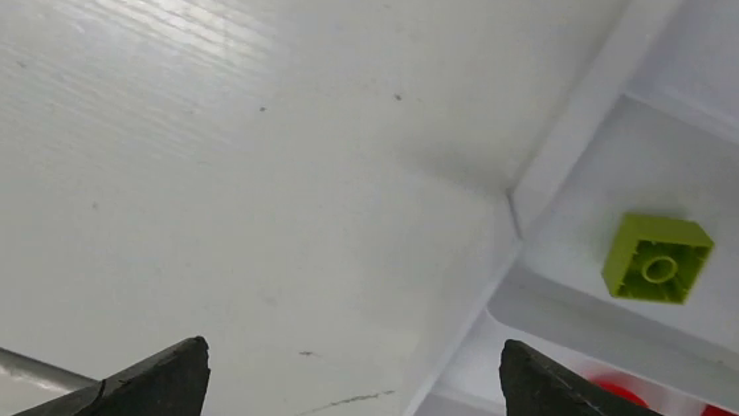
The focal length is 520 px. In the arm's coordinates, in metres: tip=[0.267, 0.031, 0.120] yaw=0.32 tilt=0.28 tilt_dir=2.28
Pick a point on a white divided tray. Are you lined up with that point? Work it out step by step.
White divided tray: at (670, 129)
Where the gripper would land: (387, 188)
Gap right in the image ≈ 0.113 m
Gap up in the image ≈ 0.032 m
Image right, in the arm's axes = (cos(yaw), sin(yaw)) = (cos(0.32), sin(0.32)) = (0.949, 0.315)
Image up, in the arm's axes = (-sin(yaw), cos(yaw)) = (-0.315, 0.949)
Move = gap right × image right + gap up × image up = 0.113 × (0.949, 0.315) + 0.032 × (-0.315, 0.949) = (0.097, 0.066) m
Goal = tip + move = (0.267, 0.031) + (0.097, 0.066) = (0.364, 0.097) m
Length of the move = √(0.097² + 0.066²) = 0.117 m
Lined up (within 0.02 m)? 0.117 ≥ 0.02, so no
